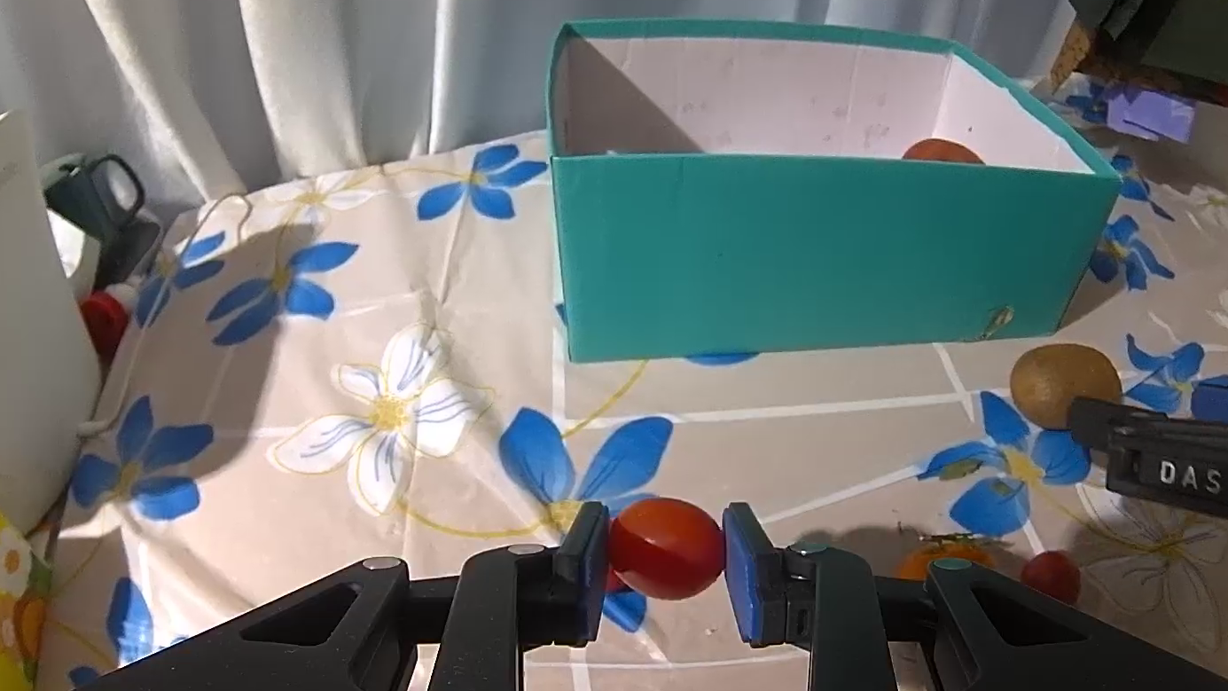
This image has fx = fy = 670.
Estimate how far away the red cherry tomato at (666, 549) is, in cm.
14.6
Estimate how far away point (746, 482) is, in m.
0.272
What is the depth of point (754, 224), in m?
0.271
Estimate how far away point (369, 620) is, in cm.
7.5
